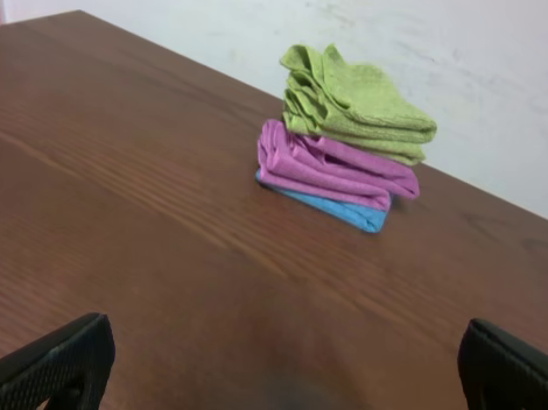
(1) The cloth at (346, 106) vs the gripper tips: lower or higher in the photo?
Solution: Higher
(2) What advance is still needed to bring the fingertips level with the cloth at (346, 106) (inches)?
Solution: 12.0 inches
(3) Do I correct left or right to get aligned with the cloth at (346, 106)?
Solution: Right
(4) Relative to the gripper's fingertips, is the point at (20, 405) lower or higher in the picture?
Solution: Lower
